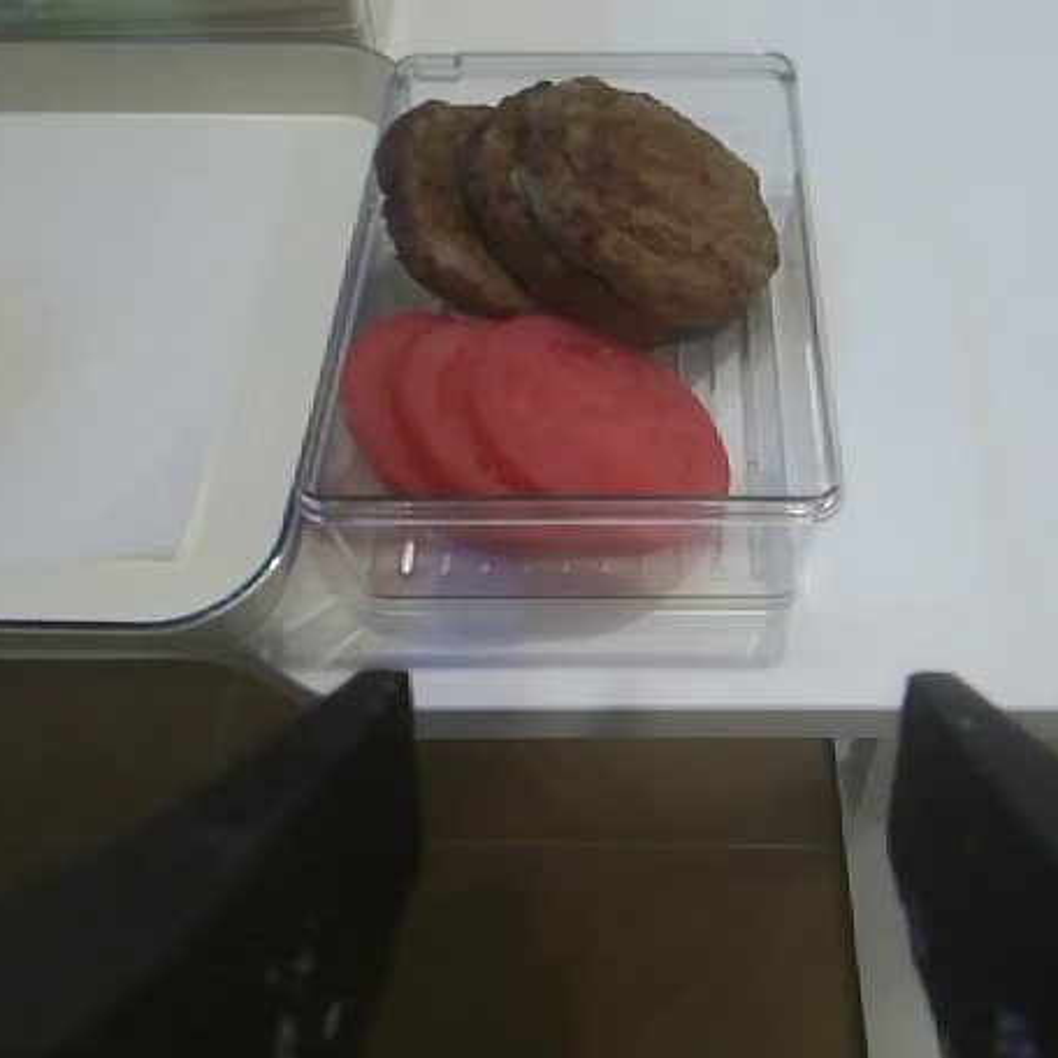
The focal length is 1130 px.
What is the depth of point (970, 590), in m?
0.321
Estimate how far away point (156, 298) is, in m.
0.381
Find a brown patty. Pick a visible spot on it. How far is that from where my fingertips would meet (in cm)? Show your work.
Where the fingertips would meet: at (656, 753), depth: about 12.2 cm
Brown patty: at (430, 226), depth: about 32.9 cm
Ahead = object depth - fingertip depth = 32.9 - 12.2 = 20.7 cm
Right of the fingertips: about -6.6 cm
Down from the fingertips: about -11.1 cm
Straight-line distance = sqrt(ahead^2 + right^2 + down^2) = sqrt(20.7^2 + (-6.6)^2 + (-11.1)^2) = 24.4 cm
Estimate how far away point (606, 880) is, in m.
1.054
